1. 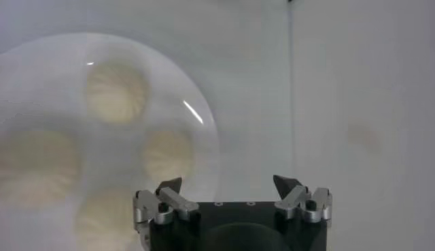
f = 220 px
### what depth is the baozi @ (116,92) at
31.6 cm from the camera.

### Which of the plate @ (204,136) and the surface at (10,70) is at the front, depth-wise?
The surface at (10,70), by the look of it.

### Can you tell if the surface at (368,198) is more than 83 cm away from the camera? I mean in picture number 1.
no

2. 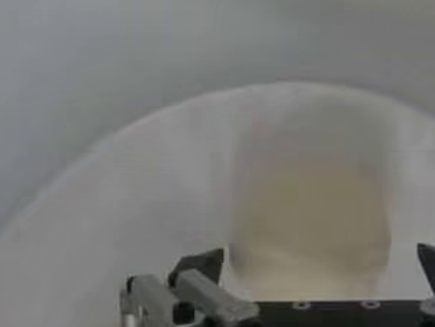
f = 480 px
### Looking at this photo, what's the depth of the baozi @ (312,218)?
Somewhere near 23.9 cm.

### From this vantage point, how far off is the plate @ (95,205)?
23.0 cm, roughly.

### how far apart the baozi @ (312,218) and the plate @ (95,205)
Roughly 10.3 cm.

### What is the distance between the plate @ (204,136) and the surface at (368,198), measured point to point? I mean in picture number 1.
Estimated: 32.6 cm.

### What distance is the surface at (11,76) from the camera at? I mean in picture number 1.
24.5 cm from the camera.

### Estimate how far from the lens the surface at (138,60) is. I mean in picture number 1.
It's about 34.1 cm away.

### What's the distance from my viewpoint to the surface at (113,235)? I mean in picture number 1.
29.4 cm.

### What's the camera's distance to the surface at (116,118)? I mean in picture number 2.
Around 23.9 cm.

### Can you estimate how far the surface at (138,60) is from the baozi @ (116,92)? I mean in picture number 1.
roughly 6.2 cm

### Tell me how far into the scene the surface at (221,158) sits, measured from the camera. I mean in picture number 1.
Somewhere near 42.1 cm.

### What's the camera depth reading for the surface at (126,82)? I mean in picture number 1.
It's 32.5 cm away.

